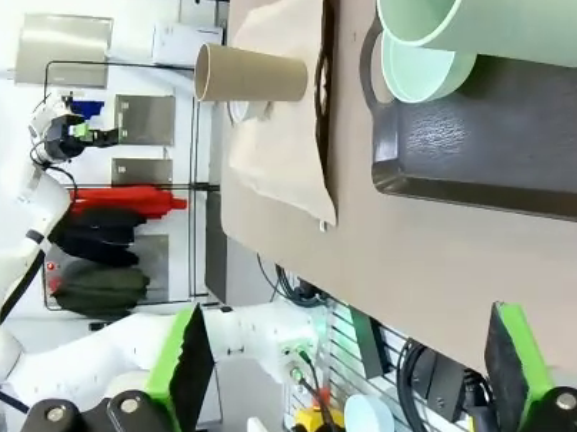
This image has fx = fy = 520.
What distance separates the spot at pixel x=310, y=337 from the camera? 1059 mm
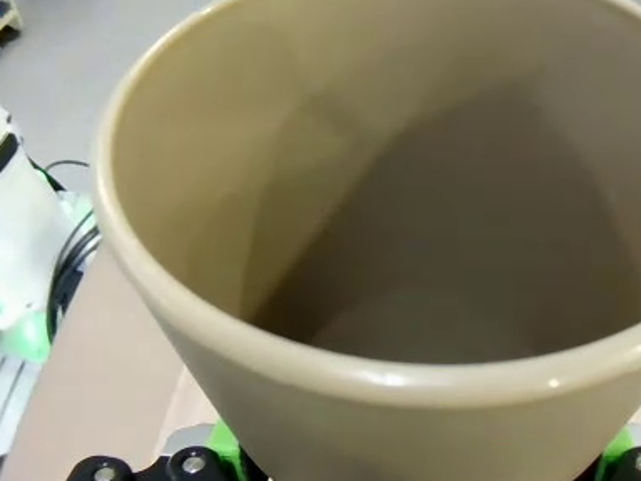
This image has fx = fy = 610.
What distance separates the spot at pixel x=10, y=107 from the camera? 2375 mm
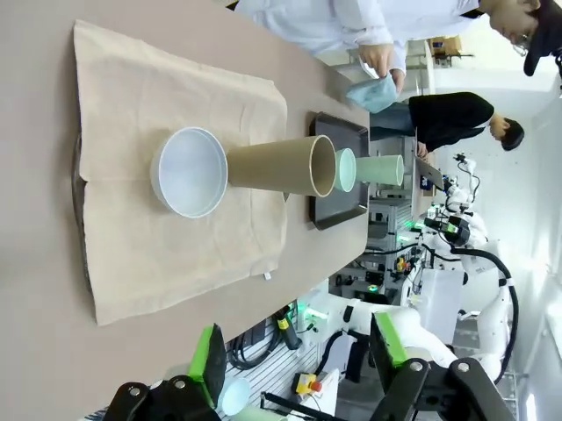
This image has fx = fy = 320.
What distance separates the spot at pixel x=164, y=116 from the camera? 411 mm
